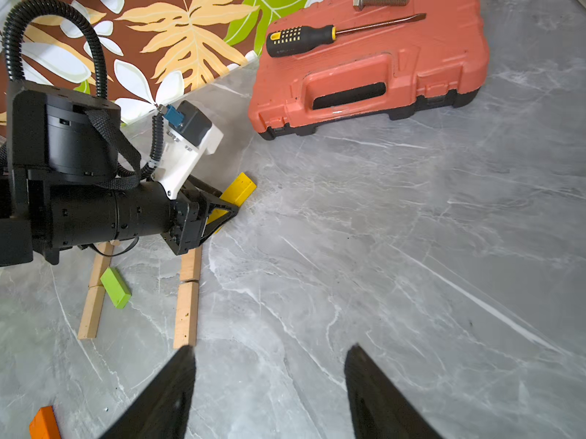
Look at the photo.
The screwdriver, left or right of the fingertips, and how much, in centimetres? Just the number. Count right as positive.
+3.6
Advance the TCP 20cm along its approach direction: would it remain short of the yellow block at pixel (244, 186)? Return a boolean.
True
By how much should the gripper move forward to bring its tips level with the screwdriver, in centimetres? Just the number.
32.2
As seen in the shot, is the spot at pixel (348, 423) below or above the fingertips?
Below
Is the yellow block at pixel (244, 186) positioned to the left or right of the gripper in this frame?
left
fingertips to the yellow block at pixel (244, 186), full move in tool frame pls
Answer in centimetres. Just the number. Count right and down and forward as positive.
[-3.7, +3.3, +27.4]
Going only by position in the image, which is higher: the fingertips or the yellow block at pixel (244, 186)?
The yellow block at pixel (244, 186)
